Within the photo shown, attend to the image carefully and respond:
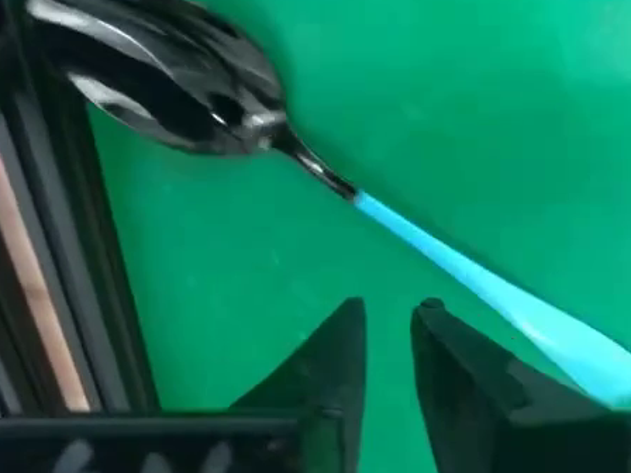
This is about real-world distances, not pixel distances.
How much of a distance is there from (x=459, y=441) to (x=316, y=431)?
46 mm

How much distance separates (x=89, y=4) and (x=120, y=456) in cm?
14.3

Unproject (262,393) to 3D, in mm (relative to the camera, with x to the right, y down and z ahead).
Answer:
(-7, 21, 62)

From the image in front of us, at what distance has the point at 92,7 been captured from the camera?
5.45 inches

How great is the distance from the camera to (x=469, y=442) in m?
0.067

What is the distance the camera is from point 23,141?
16.7cm

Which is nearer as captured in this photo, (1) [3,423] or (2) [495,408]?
(1) [3,423]

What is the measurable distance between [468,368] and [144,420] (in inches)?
1.94

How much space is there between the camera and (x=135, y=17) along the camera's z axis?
0.456 feet

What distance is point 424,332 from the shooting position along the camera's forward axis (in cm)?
8.8

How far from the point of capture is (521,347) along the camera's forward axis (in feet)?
0.651

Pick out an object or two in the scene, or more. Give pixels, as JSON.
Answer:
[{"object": "black frame rail", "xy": [71, 261]}, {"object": "blue-handled spoon", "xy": [427, 247]}]

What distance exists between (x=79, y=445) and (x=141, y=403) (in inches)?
9.55

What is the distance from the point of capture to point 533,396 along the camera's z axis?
5.9 centimetres

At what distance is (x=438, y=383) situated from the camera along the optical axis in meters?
0.080

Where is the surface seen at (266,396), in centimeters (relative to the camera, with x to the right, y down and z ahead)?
(-0.6, 2.1, 6.1)

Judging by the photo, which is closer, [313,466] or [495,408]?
[313,466]
